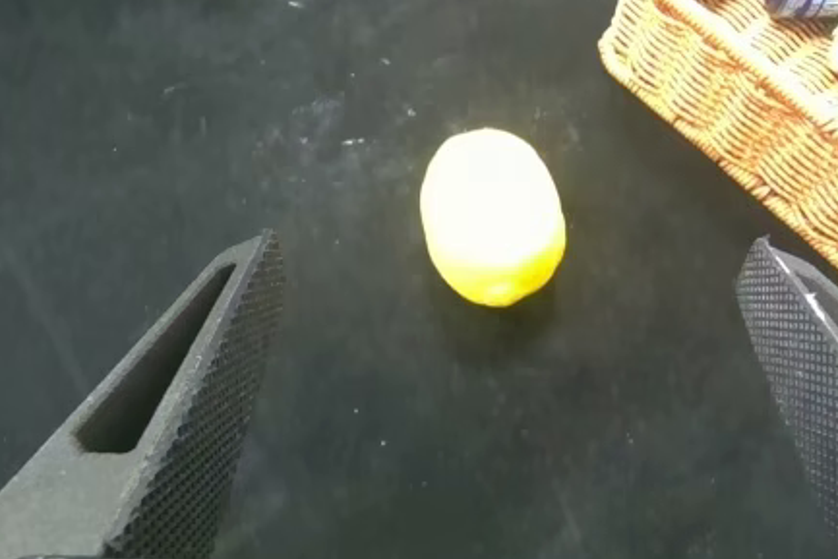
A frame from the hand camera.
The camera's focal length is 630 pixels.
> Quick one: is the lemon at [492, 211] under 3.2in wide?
Yes
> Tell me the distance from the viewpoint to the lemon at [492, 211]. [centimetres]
Around 26.2cm
